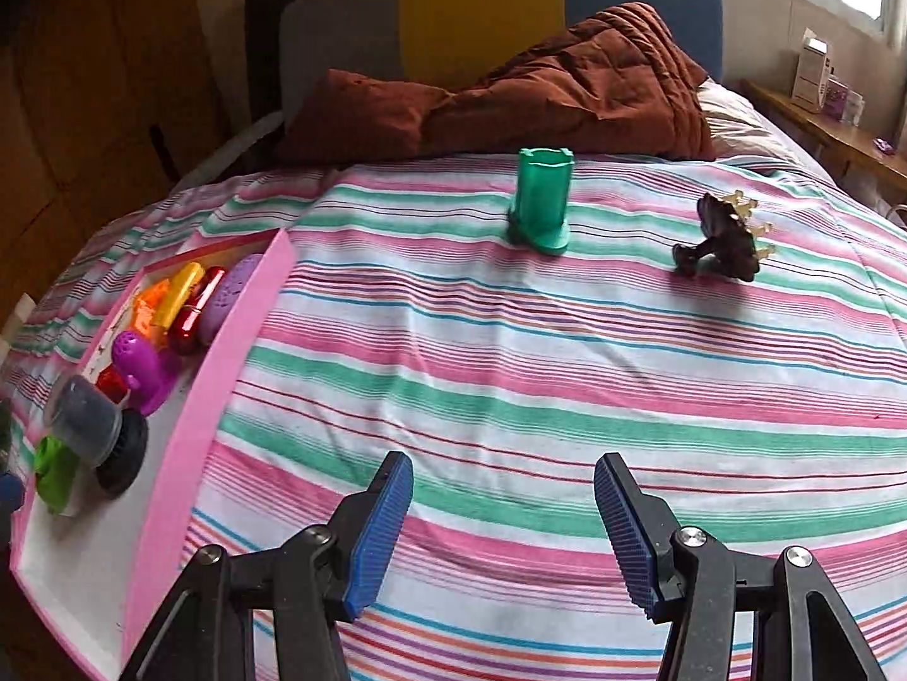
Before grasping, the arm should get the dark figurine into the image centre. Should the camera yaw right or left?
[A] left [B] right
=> B
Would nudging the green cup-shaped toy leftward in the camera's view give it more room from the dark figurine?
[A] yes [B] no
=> A
